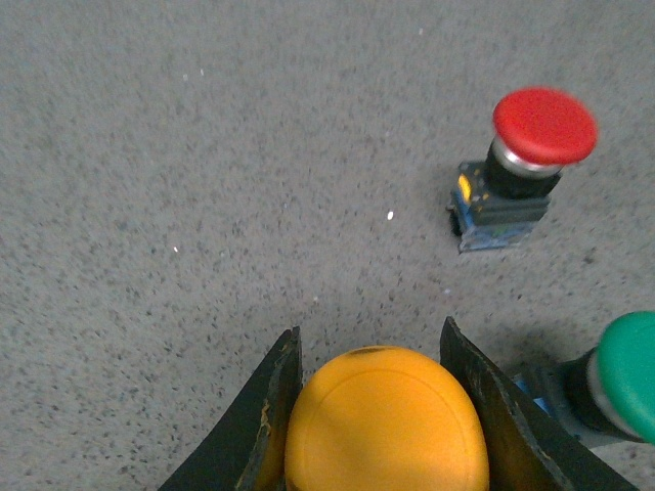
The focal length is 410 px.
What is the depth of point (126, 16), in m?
0.318
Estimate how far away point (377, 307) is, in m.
0.197
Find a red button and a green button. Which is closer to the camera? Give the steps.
Red button: at (544, 125), depth ~ 15.2 cm
Green button: at (626, 348), depth ~ 11.2 cm
Comparison: 11.2 < 15.2
Answer: green button
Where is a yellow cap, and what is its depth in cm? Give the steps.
Location: (383, 419)
Endpoints: (291, 418), (477, 418)
Size in pixels = 477 - 291 = 186 px
Actual size ~ 3.5 cm
Distance = focal length * actual size / size in pixels = 410 * 3.5 / 186 = 7.7 cm
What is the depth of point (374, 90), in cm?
27.6
